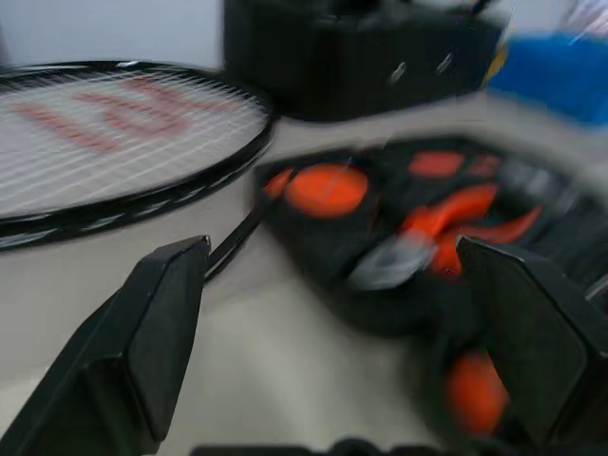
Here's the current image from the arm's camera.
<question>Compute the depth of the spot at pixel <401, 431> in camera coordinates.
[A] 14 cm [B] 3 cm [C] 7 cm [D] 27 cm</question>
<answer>[A]</answer>
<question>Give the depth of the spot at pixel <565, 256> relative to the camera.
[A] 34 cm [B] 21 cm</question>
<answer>[B]</answer>
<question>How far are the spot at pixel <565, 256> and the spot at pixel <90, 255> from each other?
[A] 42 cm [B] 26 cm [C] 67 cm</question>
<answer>[B]</answer>
